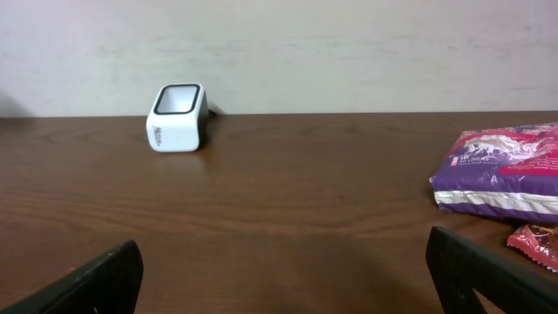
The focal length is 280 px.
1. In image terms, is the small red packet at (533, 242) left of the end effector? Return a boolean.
False
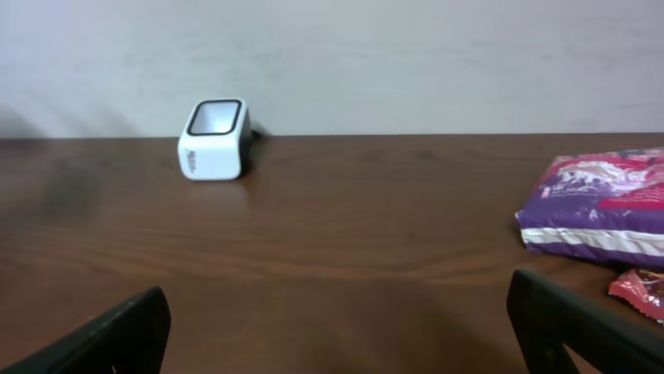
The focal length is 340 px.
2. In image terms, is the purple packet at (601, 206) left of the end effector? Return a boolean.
False
